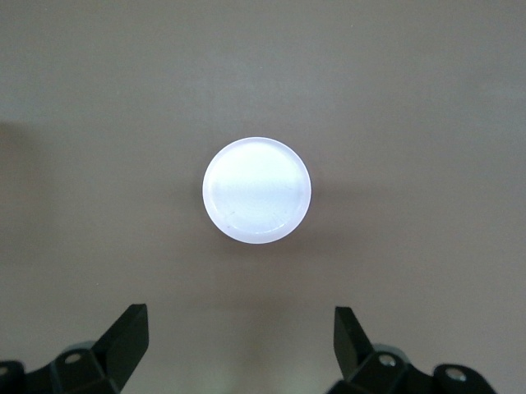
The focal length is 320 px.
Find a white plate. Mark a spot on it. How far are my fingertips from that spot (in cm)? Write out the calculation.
Where the fingertips would meet: pixel (244, 313), depth ≈ 16.4 cm
White plate: pixel (256, 182), depth ≈ 54.5 cm
Forward = object depth − fingertip depth = 54.5 − 16.4 = 38.1 cm
Right of the fingertips ≈ -0.4 cm
Down from the fingertips ≈ -8.7 cm
Straight-line distance = √(forward² + right² + down²) = √(38.1² + (-0.4)² + (-8.7)²) = 39.1 cm
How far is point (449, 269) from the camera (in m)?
0.588
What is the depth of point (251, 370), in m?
0.624
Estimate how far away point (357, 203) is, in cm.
56.3
